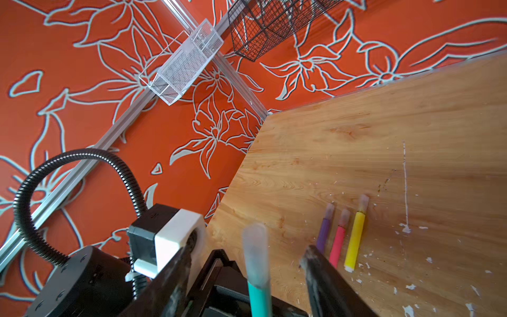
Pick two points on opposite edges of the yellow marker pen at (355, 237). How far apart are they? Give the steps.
Actual span ≈ 13.5 cm
Edge pixels: (348, 271), (364, 195)
Apparent span = sqrt((364 - 348)^2 + (271 - 195)^2) = 78 px
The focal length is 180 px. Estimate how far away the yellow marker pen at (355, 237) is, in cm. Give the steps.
Distance = focal length * actual span / apparent span = 180 * 13.5 / 78 = 31.2 cm
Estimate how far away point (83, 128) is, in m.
0.509
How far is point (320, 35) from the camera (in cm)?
50.7
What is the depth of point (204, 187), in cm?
72.2
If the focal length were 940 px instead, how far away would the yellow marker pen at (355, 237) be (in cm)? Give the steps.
Distance = focal length * actual span / apparent span = 940 * 13.5 / 78 = 162.7 cm
